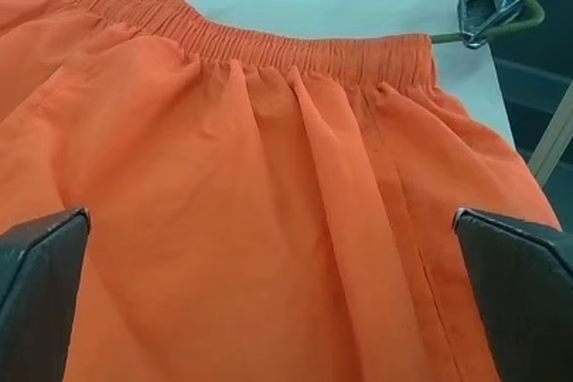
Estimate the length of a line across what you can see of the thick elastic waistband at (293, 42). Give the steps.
Real span: about 19.1 cm
Edge pixels: (68, 1), (435, 69)
Apparent span = sqrt((435 - 68)^2 + (69 - 1)^2) = 373 px
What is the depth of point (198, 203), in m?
0.191
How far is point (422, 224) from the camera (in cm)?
17.8
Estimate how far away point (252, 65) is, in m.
0.260
